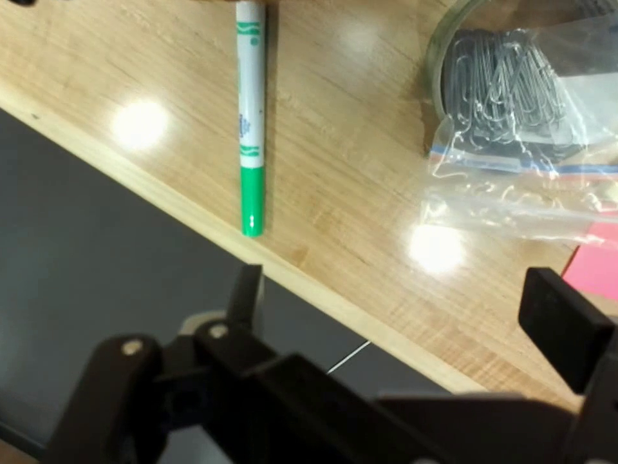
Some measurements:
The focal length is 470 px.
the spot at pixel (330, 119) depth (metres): 0.272
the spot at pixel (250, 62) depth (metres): 0.250
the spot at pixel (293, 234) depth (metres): 0.309
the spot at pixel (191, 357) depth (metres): 0.110
